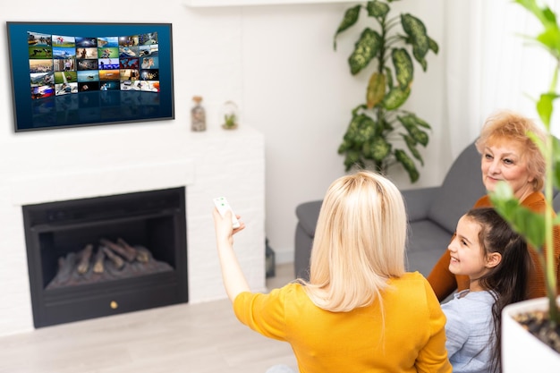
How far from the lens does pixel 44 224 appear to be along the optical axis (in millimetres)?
3520

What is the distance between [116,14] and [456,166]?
6.05 feet

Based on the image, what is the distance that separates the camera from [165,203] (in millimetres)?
3744

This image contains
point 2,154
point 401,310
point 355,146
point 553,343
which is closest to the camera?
point 553,343

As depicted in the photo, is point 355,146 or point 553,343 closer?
point 553,343

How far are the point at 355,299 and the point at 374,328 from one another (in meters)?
0.12

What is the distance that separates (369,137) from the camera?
4051 mm

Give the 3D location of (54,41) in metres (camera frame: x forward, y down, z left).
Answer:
(3.50, -0.68, 1.06)

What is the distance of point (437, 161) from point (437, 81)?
50 cm

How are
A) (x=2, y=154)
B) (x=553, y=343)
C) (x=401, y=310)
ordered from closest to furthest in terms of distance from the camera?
(x=553, y=343), (x=401, y=310), (x=2, y=154)

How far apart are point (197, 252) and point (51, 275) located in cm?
73

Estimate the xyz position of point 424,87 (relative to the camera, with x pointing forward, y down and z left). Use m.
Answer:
(4.45, -0.59, -0.86)

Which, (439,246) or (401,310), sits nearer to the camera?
(401,310)

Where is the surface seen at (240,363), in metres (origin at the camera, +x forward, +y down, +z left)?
(3.35, 0.79, 0.18)

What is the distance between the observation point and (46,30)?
11.4 ft

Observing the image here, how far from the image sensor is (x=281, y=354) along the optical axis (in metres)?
3.43

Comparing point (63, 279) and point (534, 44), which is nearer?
point (534, 44)

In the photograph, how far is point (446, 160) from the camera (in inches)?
177

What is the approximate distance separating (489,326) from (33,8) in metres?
2.54

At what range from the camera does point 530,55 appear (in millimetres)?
3594

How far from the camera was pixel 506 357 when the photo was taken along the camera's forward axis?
114cm

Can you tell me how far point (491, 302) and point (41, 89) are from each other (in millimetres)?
2386

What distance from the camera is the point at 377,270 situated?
1.75m
